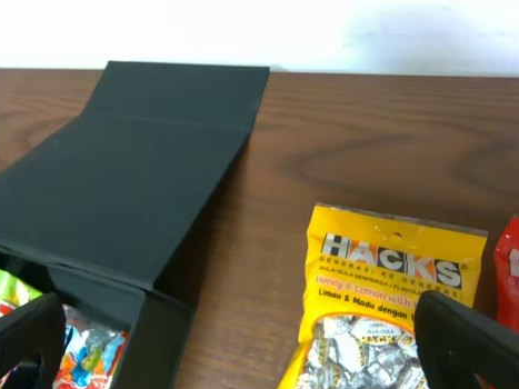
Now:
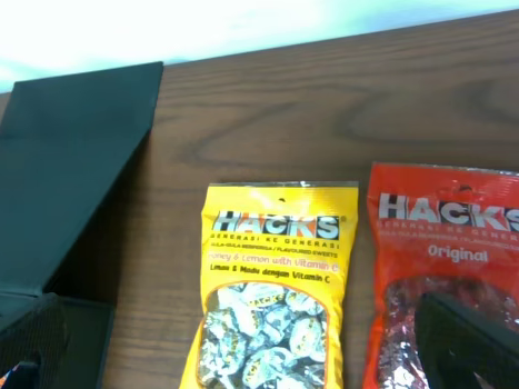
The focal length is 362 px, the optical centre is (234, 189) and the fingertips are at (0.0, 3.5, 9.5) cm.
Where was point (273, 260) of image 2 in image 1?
[390, 298]
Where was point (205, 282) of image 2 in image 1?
[311, 307]
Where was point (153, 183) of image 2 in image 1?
[248, 190]
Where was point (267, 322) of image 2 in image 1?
[377, 363]
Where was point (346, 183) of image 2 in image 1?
[472, 231]
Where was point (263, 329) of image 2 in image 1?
[368, 368]
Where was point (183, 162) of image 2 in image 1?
[284, 174]
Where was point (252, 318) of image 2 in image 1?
[359, 355]
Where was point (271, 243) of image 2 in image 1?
[387, 279]
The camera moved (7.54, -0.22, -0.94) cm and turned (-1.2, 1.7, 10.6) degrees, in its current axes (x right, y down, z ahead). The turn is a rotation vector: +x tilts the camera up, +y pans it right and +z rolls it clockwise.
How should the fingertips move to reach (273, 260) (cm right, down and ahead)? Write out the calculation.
Match in image 1: (390, 298)
Lens distortion: small
With the camera's turn undone = (390, 298) rotated by (1.2, -1.7, -10.6) degrees = (393, 260)
Disparity in x = 393 - 273 = 120 px
Pixels from centre = 393 - 234 = 159 px
Depth = (focal length × move right - pixels from centre × move ahead) / disparity = (362 × 7.54 - 159 × (-0.94)) / 120 = (2729.48 - (-149.46)) / 120 = 2878.94 / 120 = 24.0 cm
Right of the camera = (x - centre x) × depth / focal length = (273 - 234) × 24.0 / 362 = 2.6 cm
Down from the camera = (y - centre y) × depth / focal length = (260 - 189) × 24.0 / 362 = 4.7 cm
Offset = (right, down, depth) - fingertips = (2.6, 4.7, 24.0) - (0.0, 3.5, 9.5) = (2.6, 1.2, 14.5) cm
If I closed now, would that point be between the fingertips? no
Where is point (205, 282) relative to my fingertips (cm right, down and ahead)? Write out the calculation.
Match in image 1: (311, 307)
Lens distortion: small
With the camera's turn undone = (311, 307) rotated by (1.2, -1.7, -10.6) degrees = (319, 283)
Disparity in x = 319 - 205 = 114 px
Pixels from centre = 319 - 234 = 85 px
Depth = (focal length × move right - pixels from centre × move ahead) / disparity = (362 × 7.54 - 85 × (-0.94)) / 114 = (2729.48 - (-79.9)) / 114 = 2809.38 / 114 = 24.6 cm
Right of the camera = (x - centre x) × depth / focal length = (205 - 234) × 24.6 / 362 = -2.0 cm
Down from the camera = (y - centre y) × depth / focal length = (282 - 189) × 24.6 / 362 = 6.3 cm
Offset = (right, down, depth) - fingertips = (-2.0, 6.3, 24.6) - (0.0, 3.5, 9.5) = (-2.0, 2.8, 15.1) cm
If I closed now, would that point be between the fingertips? no
